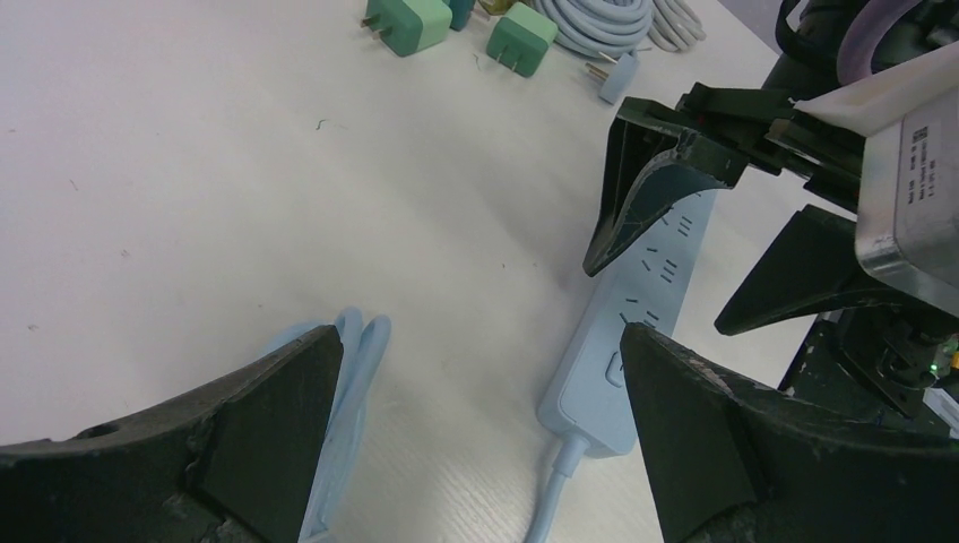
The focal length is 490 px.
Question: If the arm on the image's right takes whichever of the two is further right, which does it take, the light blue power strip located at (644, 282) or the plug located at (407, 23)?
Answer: the light blue power strip

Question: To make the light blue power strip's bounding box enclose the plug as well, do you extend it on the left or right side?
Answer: left

